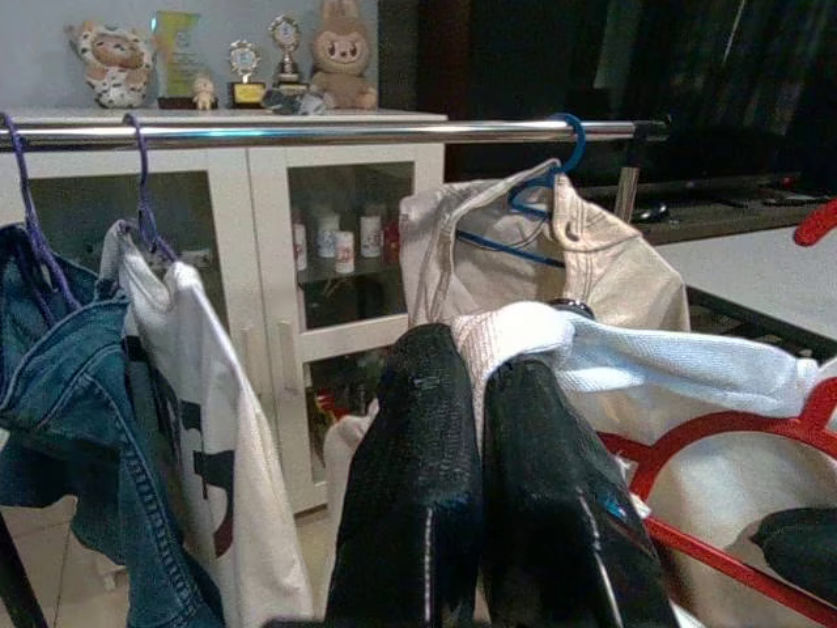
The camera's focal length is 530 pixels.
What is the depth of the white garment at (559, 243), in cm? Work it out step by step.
Physical size ≈ 27.7 cm
Endpoints: (401, 240), (651, 246)
Apparent size = sqrt((651 - 401)^2 + (246 - 240)^2) = 250 px
Depth = focal length * physical size / apparent size = 530 * 27.7 / 250 = 58.7 cm
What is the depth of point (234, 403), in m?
0.384
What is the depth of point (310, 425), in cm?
111.8
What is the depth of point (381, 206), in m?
1.004
